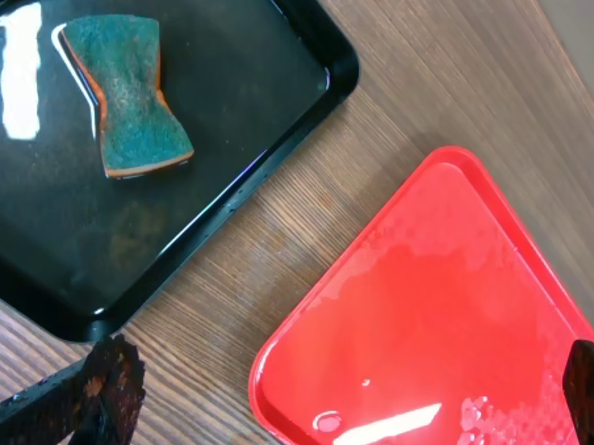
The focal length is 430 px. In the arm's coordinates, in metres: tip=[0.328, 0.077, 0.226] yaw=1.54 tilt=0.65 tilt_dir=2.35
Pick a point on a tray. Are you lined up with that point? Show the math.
Tray: pixel (70, 239)
Where the gripper would land if lowered straight down: (197, 256)
Error right in the image ≈ -0.078 m
Error up in the image ≈ 0.015 m
Image right, in the arm's axes = (cos(yaw), sin(yaw)) = (cos(1.54), sin(1.54)) = (0.031, 1.000)
Image up, in the arm's axes = (-sin(yaw), cos(yaw)) = (-1.000, 0.031)
Move = error right * image right + error up * image up = -0.078 * (0.031, 1.000) + 0.015 * (-1.000, 0.031) = (-0.017, -0.078) m
New position = tip + move = (0.328, 0.077) + (-0.017, -0.078) = (0.311, -0.001) m
Distance to move = sqrt((-0.017)^2 + (-0.078)^2) = 0.080 m
Lined up (within 0.02 m)? 0.080 >= 0.02, so no
